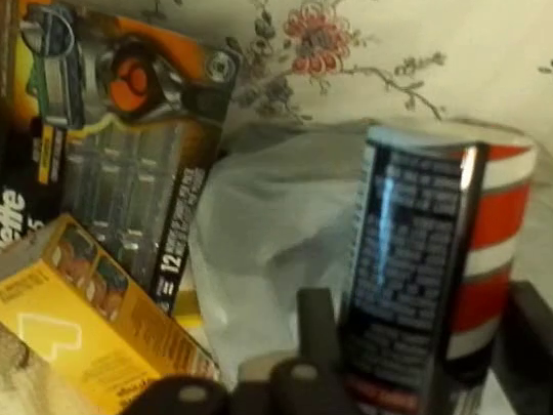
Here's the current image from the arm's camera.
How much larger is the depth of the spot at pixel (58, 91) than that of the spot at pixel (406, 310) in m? 0.213 m
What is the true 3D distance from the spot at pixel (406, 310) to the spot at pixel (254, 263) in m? 0.245 m
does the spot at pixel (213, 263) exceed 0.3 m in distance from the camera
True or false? true
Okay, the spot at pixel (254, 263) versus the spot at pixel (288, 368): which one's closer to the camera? the spot at pixel (288, 368)
